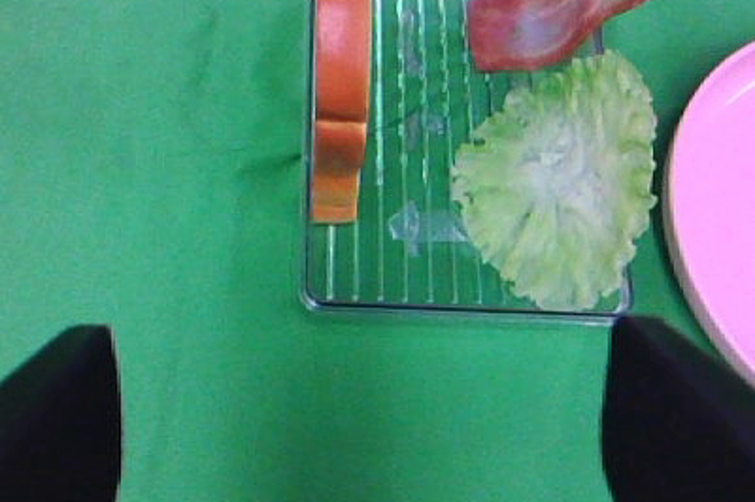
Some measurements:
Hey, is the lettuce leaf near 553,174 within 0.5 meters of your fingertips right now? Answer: yes
